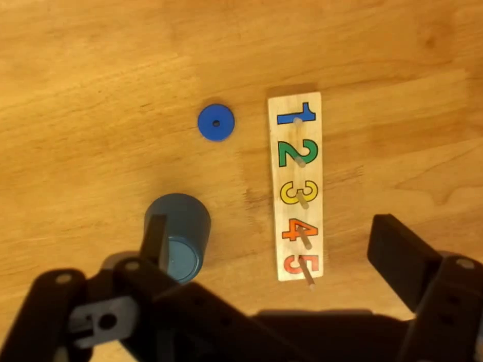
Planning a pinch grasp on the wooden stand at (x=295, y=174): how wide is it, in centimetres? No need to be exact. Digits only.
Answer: 6
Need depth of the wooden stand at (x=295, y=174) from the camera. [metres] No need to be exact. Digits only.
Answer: 0.41
